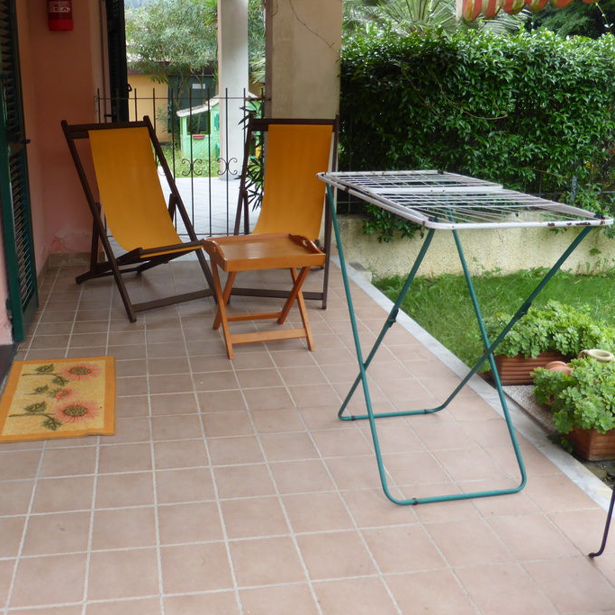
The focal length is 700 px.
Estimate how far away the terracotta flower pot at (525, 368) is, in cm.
346.9
